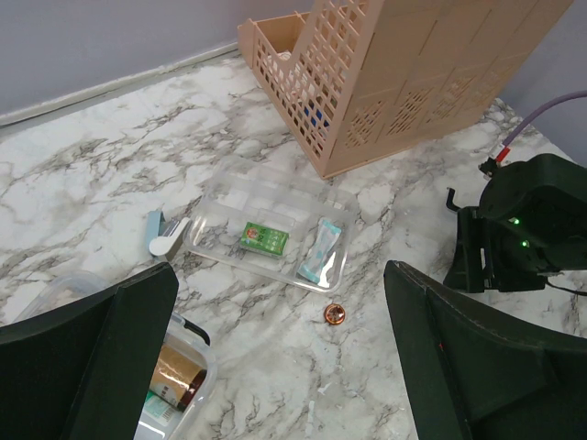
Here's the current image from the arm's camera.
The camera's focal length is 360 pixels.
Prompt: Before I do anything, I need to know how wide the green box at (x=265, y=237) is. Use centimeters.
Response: Somewhere near 3.6 centimeters.

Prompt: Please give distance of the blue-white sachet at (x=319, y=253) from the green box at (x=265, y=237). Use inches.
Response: Straight line: 3.0 inches.

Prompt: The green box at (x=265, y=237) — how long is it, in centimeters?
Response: It's about 5.6 centimeters long.

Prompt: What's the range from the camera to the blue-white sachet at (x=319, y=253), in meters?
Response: The blue-white sachet at (x=319, y=253) sits about 0.482 meters away.

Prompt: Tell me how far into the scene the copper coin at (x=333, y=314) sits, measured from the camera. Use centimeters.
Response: 44.9 centimeters from the camera.

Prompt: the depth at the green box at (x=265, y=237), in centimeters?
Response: Roughly 46.1 centimeters from the viewpoint.

